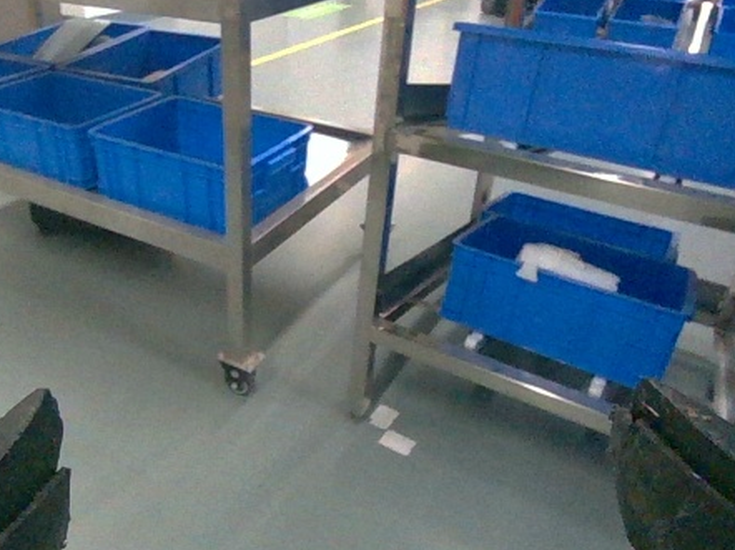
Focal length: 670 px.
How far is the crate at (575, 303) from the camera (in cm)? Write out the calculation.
Actual size ≈ 41.2 cm
Opposite edges: (451, 268), (679, 333)
Size in pixels = √((679 - 451)² + (333 - 268)²) = 237 px
Distance from the camera = focal length · actual size / size in pixels = 670 · 41.2 / 237 = 116.5 cm
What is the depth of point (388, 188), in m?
1.210
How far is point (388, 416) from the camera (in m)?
1.528
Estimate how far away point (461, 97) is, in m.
1.137
